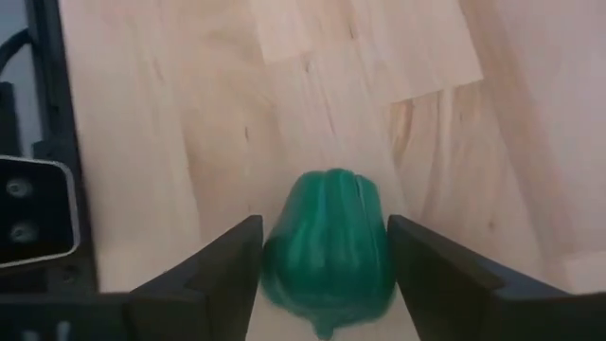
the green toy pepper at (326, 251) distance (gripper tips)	14 millimeters
